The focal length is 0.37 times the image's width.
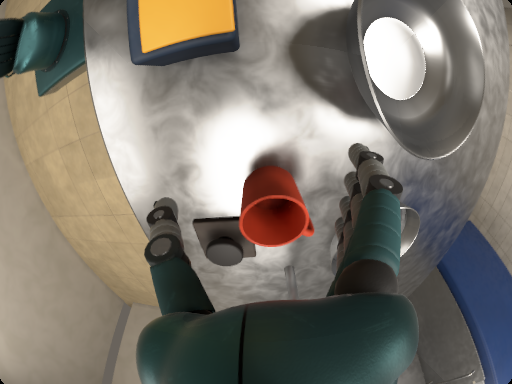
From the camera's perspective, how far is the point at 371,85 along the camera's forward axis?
0.433 ft

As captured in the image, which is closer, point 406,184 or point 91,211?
point 406,184

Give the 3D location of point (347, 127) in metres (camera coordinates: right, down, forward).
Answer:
(0.138, -0.097, 0.254)

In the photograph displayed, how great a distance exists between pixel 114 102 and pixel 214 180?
21.2cm

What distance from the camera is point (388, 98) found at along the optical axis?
215 millimetres

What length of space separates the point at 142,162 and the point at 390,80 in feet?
1.357

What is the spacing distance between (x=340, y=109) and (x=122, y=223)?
2.006m

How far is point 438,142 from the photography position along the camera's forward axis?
18.1cm

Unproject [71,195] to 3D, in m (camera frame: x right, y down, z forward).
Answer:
(-1.964, 0.037, 1.359)

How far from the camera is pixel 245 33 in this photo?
0.597ft

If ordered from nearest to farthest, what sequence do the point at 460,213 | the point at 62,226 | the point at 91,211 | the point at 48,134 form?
the point at 460,213 → the point at 48,134 → the point at 91,211 → the point at 62,226

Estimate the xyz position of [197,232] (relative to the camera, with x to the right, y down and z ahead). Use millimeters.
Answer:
(-110, 76, 343)

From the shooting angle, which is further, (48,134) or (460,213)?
(48,134)

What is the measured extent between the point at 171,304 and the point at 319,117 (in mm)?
269

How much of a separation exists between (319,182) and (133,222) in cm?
180.7

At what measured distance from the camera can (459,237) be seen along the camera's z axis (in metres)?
0.932

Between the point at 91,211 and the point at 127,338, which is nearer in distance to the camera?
the point at 91,211

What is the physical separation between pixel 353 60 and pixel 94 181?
192.8 cm

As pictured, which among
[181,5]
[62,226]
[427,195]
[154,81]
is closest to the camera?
[181,5]

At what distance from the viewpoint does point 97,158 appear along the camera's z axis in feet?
3.846

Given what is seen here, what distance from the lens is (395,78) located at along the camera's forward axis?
0.651 feet

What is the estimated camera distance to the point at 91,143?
109.6 centimetres

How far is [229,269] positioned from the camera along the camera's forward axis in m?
0.437
